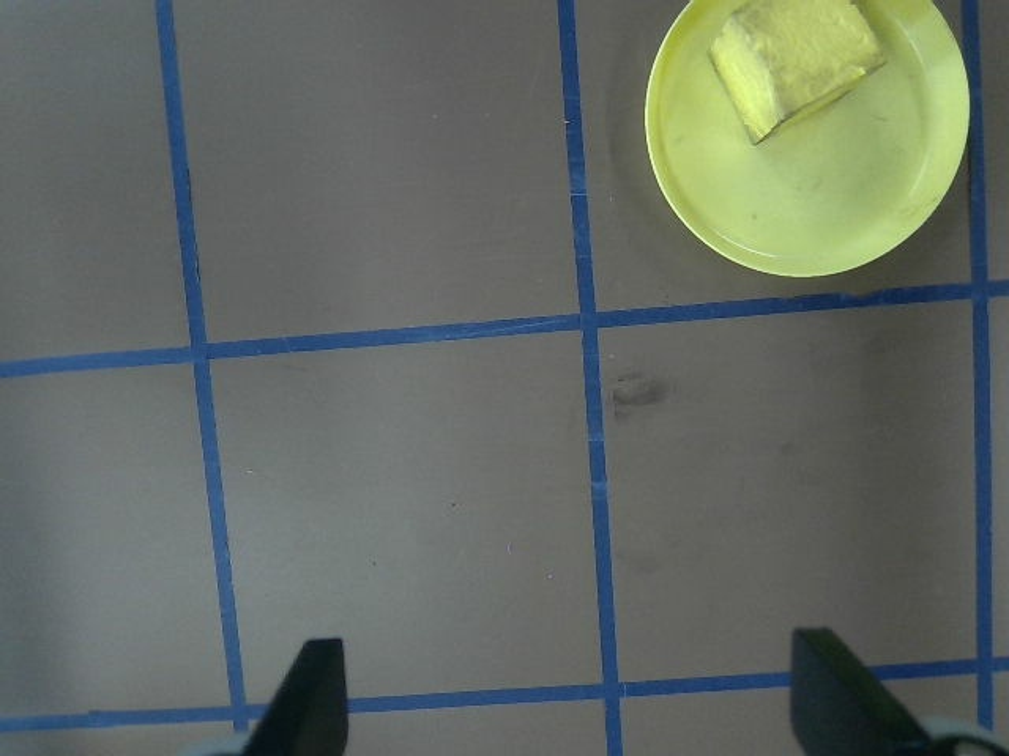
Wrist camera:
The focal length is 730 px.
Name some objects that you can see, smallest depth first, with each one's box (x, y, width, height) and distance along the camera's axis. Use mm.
1. yellow sponge: [709, 0, 177, 143]; 397 mm
2. yellow plate: [645, 0, 325, 277]; 437 mm

